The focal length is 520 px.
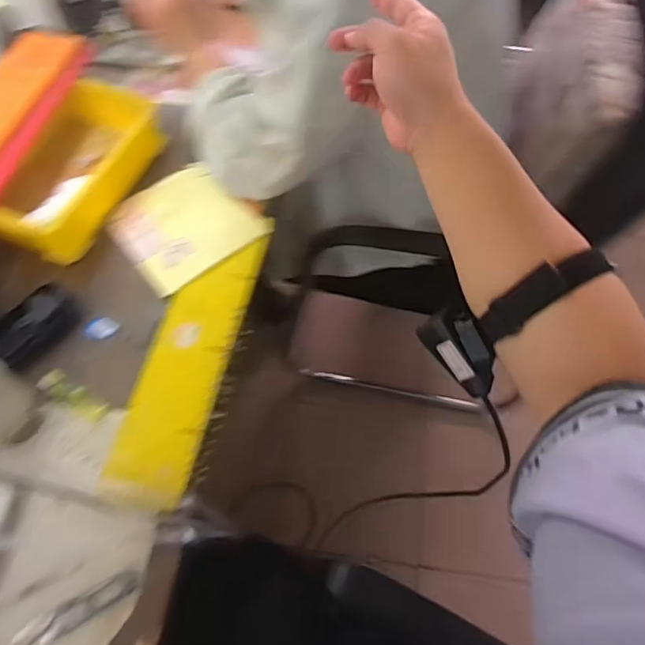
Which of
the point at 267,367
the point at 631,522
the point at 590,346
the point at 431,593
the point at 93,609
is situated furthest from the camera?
the point at 267,367

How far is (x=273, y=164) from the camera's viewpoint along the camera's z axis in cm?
59.5

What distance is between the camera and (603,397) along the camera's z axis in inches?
12.78

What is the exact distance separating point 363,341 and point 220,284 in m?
0.646

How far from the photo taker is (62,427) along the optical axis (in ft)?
1.808

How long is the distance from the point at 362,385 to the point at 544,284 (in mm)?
890

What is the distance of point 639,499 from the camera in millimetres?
260

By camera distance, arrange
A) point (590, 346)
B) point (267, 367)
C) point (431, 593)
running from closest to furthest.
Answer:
1. point (590, 346)
2. point (431, 593)
3. point (267, 367)

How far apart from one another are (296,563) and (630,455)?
537mm

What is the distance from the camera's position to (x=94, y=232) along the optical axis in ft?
2.157

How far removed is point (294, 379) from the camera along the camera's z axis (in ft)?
4.044

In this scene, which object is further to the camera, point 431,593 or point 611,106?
point 431,593

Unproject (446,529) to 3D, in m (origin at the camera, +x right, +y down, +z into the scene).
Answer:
(0.253, 0.414, 1.113)

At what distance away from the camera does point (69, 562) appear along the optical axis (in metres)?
0.505

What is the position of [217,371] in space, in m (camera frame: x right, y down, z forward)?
(-0.112, 0.050, 0.564)

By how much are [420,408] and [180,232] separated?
72.7cm

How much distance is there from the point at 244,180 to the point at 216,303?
0.523 feet

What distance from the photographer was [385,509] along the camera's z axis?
1.114 metres

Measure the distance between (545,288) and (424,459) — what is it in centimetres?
87.2

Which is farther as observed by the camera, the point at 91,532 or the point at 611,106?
the point at 611,106

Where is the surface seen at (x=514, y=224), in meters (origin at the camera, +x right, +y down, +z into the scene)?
(0.134, -0.070, 0.359)

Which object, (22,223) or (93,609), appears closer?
(93,609)

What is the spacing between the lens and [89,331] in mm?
596
